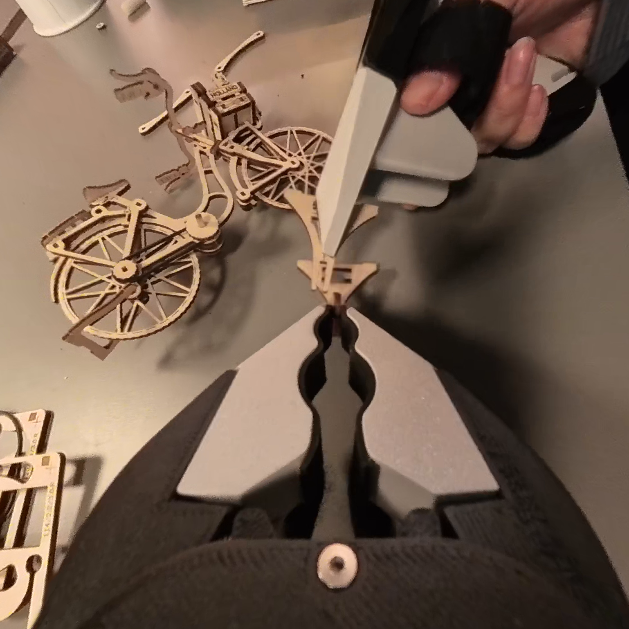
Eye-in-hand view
Please report the distance between the lens and the surface at column 295, row 459. (in cm) Roughly is fine. Spell it out. Answer: seven centimetres
whether the surface at column 182, row 510 is farther from the viewer than the surface at column 228, row 10
True or false? Answer: false
Please compare the surface at column 470, row 29 and the surface at column 70, row 464 and say which is nearer to the camera. Answer: the surface at column 470, row 29
Depth-wise, which is further back, the surface at column 412, row 434 or the surface at column 365, row 218? Answer: the surface at column 365, row 218
What's the 3D distance the surface at column 70, row 464 to the surface at column 412, row 434, in cm? Roughly is fine. Spell it out. Answer: eighteen centimetres
Please determine how far apart the surface at column 470, row 29 and the surface at column 365, row 218 are. (in cm) Roughly is fine. Spell it out. Answer: seven centimetres
